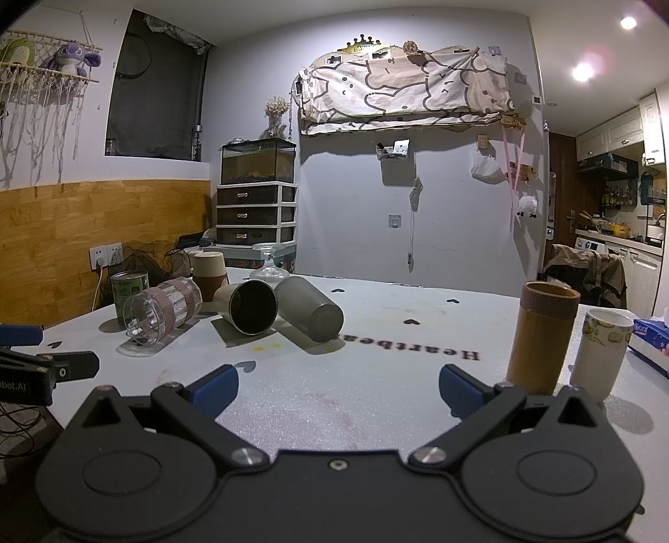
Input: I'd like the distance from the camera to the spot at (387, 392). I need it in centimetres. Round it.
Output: approximately 31 centimetres
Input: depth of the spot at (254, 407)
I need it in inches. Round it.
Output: approximately 11 inches
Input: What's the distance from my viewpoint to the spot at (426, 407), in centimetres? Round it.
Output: approximately 29 centimetres
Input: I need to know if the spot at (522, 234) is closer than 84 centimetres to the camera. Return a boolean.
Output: false
